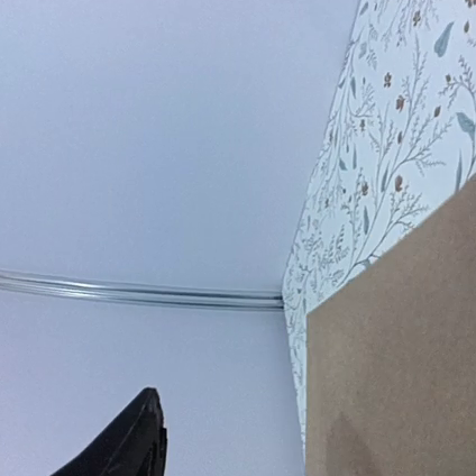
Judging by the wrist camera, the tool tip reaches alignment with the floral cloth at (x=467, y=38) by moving up.
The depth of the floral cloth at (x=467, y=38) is 23 centimetres.
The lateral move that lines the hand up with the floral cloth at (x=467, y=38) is 14 centimetres to the right.
